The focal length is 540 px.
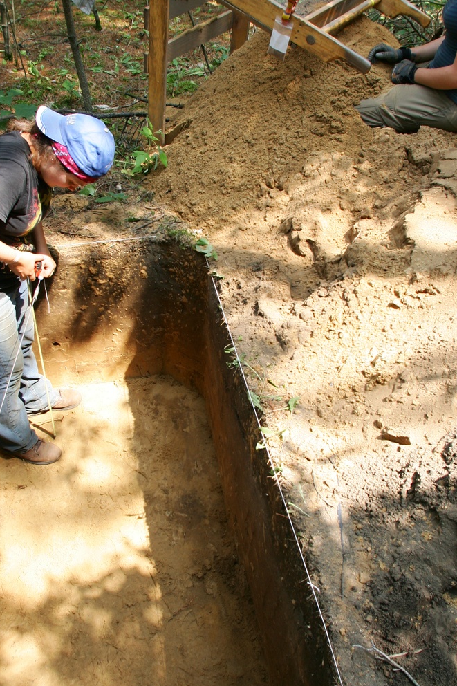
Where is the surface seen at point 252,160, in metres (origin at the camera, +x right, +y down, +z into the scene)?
(0.16, -1.25, 3.74)

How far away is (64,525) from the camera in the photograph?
327 centimetres

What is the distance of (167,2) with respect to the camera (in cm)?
363

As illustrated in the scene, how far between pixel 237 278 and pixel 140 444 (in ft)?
4.47

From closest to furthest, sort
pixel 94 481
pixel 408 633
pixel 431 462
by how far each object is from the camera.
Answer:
pixel 408 633 → pixel 431 462 → pixel 94 481

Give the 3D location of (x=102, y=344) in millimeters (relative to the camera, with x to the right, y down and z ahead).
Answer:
(-937, 9, 3990)

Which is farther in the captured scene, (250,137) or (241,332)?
(250,137)

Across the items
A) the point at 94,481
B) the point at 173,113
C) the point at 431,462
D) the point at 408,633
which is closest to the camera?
the point at 408,633

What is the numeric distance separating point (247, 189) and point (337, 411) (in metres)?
1.79

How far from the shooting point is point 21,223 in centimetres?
250

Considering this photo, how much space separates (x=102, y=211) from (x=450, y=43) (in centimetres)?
240

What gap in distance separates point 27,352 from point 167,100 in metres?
3.30

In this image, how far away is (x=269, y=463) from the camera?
7.91ft

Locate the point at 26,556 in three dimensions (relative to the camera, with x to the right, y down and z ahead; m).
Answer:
(-1.18, 1.25, 3.11)

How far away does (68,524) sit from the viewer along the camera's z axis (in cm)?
328

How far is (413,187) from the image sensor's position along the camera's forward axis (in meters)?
3.18

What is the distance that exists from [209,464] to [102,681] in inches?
54.6

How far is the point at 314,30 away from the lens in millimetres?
3219

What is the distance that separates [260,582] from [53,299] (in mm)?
2245

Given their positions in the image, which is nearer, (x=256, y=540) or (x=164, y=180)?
(x=256, y=540)

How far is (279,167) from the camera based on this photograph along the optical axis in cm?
364

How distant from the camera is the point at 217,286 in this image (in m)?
3.30

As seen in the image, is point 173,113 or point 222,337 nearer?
point 222,337
